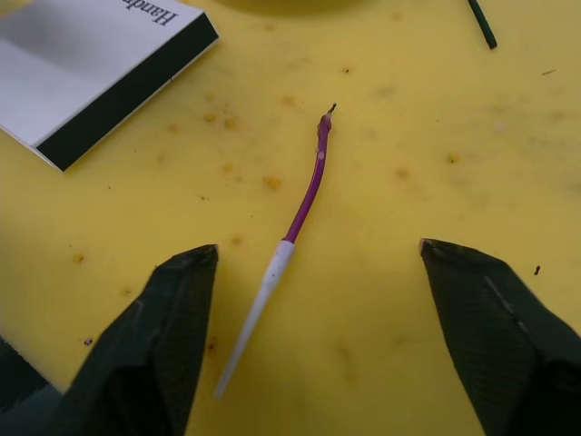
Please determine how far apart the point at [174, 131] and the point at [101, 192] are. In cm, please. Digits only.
3.4
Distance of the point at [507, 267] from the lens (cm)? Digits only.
7.9
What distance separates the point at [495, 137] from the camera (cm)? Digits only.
13.3
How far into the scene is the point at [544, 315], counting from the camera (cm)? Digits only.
6.5
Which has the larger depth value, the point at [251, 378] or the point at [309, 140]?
point at [309, 140]
